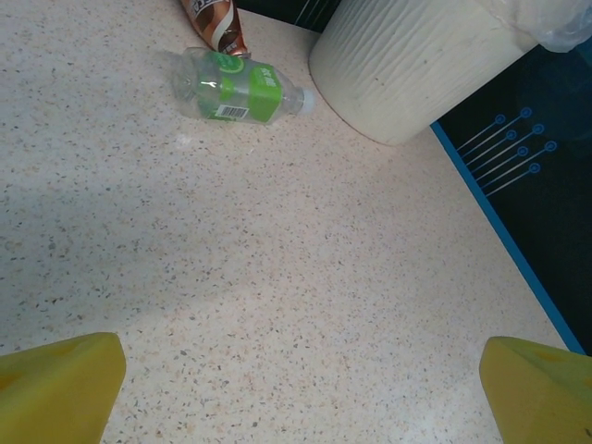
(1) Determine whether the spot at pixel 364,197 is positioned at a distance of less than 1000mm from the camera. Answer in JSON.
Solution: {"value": true}
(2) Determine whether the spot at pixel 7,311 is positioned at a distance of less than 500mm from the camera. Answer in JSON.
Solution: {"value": true}
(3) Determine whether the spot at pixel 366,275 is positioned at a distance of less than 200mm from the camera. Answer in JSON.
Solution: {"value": false}
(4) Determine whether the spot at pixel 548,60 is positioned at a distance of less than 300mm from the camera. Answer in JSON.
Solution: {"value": false}
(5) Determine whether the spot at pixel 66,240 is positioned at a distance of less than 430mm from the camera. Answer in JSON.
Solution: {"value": true}
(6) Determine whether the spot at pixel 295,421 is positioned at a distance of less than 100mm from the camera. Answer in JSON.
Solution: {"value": false}
